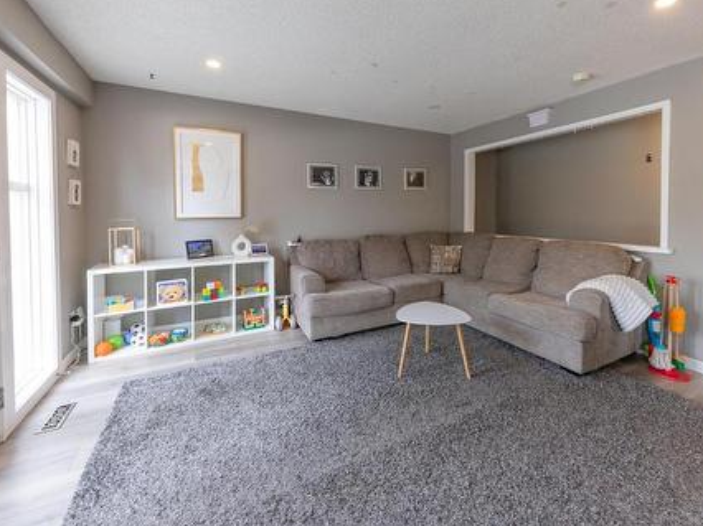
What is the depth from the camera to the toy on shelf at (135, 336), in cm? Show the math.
Opposite edges: (134, 323), (134, 348)
True size parallel to the image plane ≈ 22.4 cm
Apparent size = 348 - 323 = 25 px
Focal length ≈ 330 px
Distance from the camera = focal length * true size / apparent size = 330 * 22.4 / 25 = 295.7 cm
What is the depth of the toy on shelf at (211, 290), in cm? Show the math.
Opposite edges: (200, 291), (225, 291)
True size parallel to the image plane ≈ 23.9 cm
Apparent size = 225 - 200 = 25 px
Distance from the camera = focal length * true size / apparent size = 330 * 23.9 / 25 = 315.5 cm
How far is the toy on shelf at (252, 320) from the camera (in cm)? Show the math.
Opposite edges: (241, 318), (267, 318)
True size parallel to the image plane ≈ 26.5 cm
Apparent size = 267 - 241 = 26 px
Distance from the camera = focal length * true size / apparent size = 330 * 26.5 / 26 = 336.3 cm
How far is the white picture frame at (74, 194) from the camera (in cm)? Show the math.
Opposite edges: (75, 179), (75, 206)
True size parallel to the image plane ≈ 22.7 cm
Apparent size = 206 - 179 = 27 px
Distance from the camera = focal length * true size / apparent size = 330 * 22.7 / 27 = 277.4 cm
